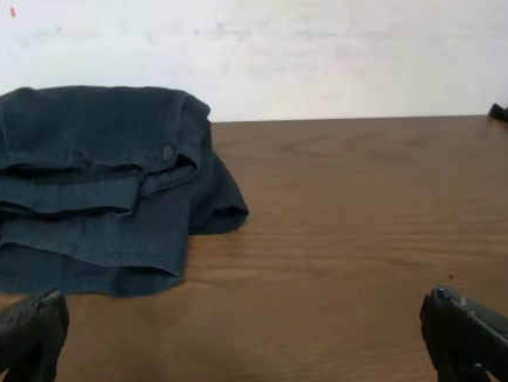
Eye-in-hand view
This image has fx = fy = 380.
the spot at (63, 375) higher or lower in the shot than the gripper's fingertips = lower
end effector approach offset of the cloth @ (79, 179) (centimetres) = 25.1
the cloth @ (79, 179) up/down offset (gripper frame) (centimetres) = 9.3 down
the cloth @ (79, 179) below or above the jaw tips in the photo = above
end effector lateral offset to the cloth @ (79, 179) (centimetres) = 16.2 to the left
